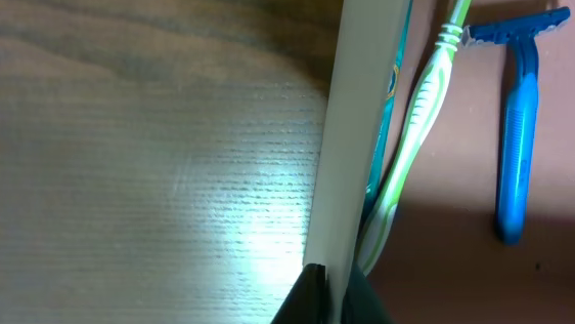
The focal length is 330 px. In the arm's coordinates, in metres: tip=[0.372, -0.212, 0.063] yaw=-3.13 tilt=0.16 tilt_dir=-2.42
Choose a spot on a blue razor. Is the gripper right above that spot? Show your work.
Blue razor: pixel (514, 32)
Where the gripper would land: (304, 179)
Gap right in the image: about 0.088 m
Gap up in the image: about 0.069 m
Image right, in the arm's axes = (cos(yaw), sin(yaw)) = (cos(-3.13), sin(-3.13)) = (-1.000, -0.012)
Image up, in the arm's axes = (-sin(yaw), cos(yaw)) = (0.012, -1.000)
Move = gap right * image right + gap up * image up = 0.088 * (-1.000, -0.012) + 0.069 * (0.012, -1.000) = (-0.087, -0.070) m
New position = tip + move = (0.372, -0.212) + (-0.087, -0.070) = (0.285, -0.282) m
Distance to move = sqrt((-0.087)^2 + (-0.070)^2) = 0.112 m
Lined up (within 0.02 m)? 0.112 >= 0.02, so no
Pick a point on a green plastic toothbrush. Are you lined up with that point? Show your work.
Green plastic toothbrush: pixel (430, 92)
Where the gripper would land: (304, 179)
Gap right in the image: about 0.055 m
Gap up in the image: about 0.043 m
Image right, in the arm's axes = (cos(yaw), sin(yaw)) = (cos(-3.13), sin(-3.13)) = (-1.000, -0.012)
Image up, in the arm's axes = (-sin(yaw), cos(yaw)) = (0.012, -1.000)
Move = gap right * image right + gap up * image up = 0.055 * (-1.000, -0.012) + 0.043 * (0.012, -1.000) = (-0.054, -0.044) m
New position = tip + move = (0.372, -0.212) + (-0.054, -0.044) = (0.318, -0.256) m
Distance to move = sqrt((-0.054)^2 + (-0.044)^2) = 0.070 m
Lined up (within 0.02 m)? 0.070 >= 0.02, so no
